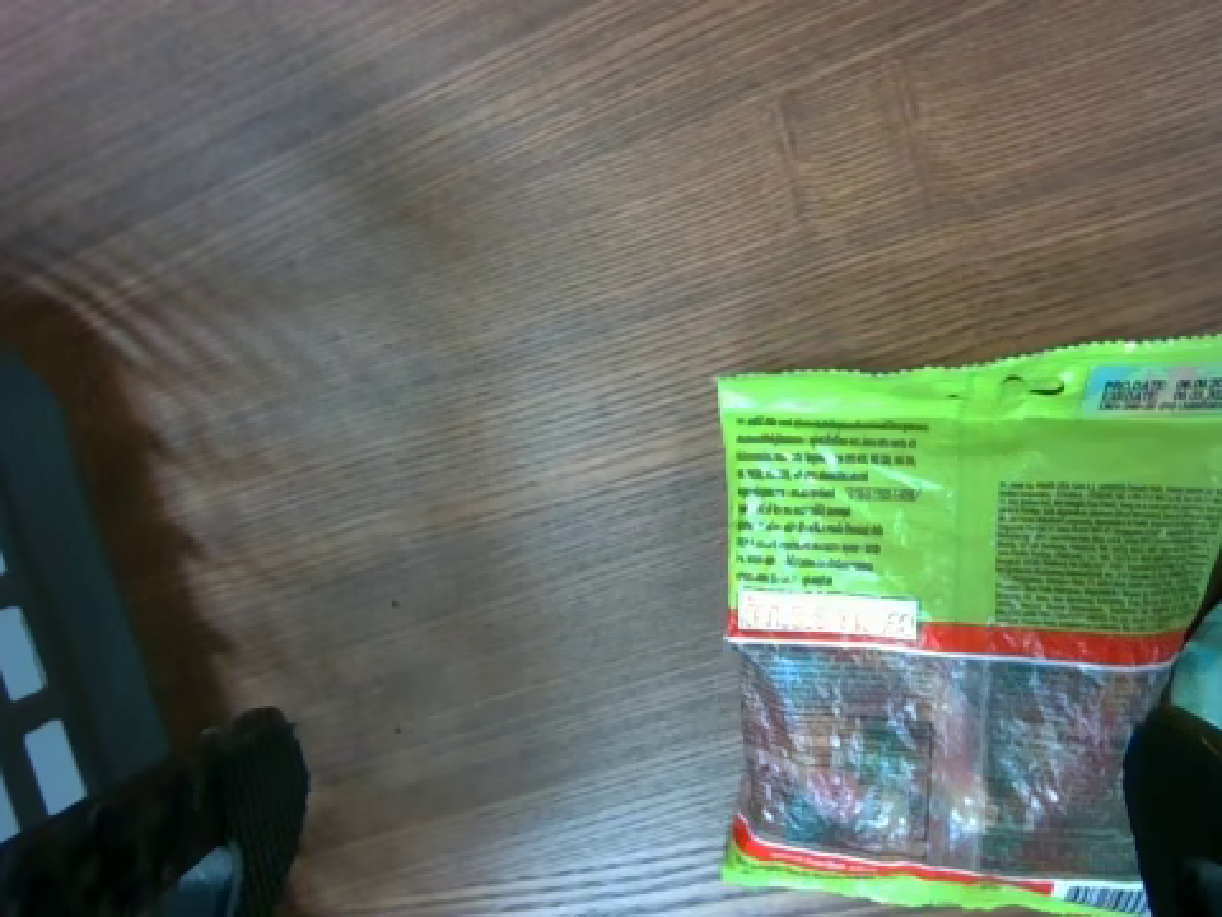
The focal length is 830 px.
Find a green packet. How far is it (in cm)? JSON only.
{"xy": [981, 505], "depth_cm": 21.8}
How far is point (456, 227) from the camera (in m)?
0.256
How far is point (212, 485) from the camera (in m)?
0.278
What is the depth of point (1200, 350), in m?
0.206
